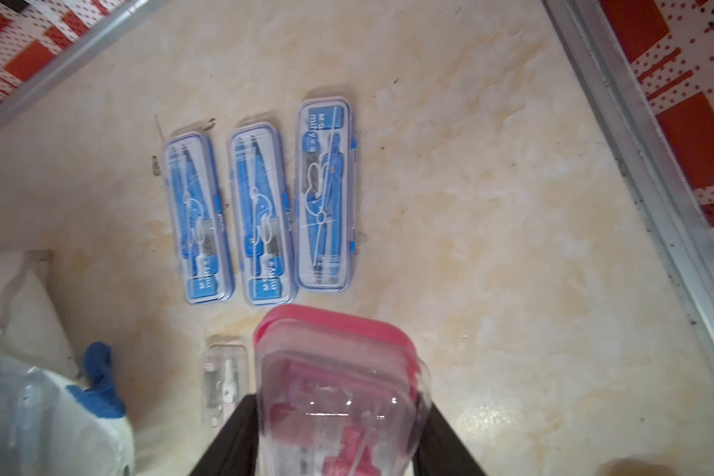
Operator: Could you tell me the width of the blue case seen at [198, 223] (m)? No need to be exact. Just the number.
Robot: 0.05
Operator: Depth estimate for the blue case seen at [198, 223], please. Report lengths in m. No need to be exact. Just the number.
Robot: 0.29
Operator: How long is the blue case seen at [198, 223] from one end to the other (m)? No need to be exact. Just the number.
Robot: 0.16
